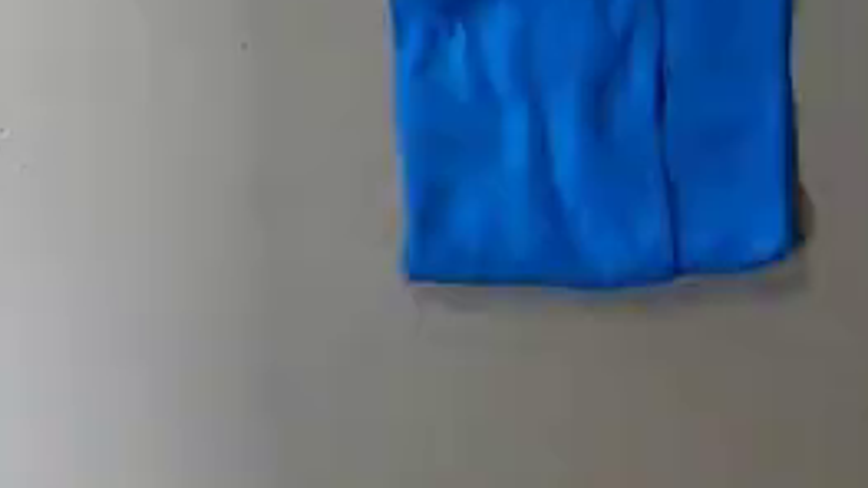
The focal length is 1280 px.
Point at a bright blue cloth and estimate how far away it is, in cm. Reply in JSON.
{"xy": [592, 87], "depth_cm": 55.2}
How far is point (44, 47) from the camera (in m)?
0.565
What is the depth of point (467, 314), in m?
0.579
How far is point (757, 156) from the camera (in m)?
0.556
